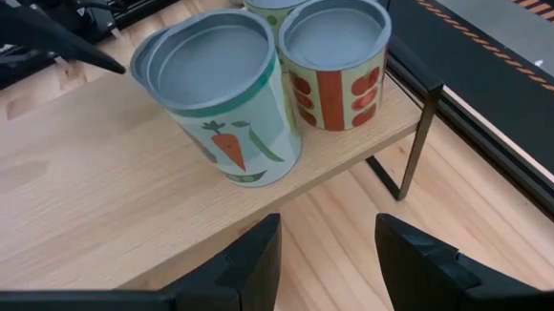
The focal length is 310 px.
1. Cutting a strip off one side of this photo to lose the tomato-printed can located at column 336, row 60 but keep the carrot-printed can located at column 224, row 98, which side should I cut, right or left?
right
2. If the carrot-printed can located at column 224, row 98 is the target, is a rightward correction in the camera view the wrong move?
yes
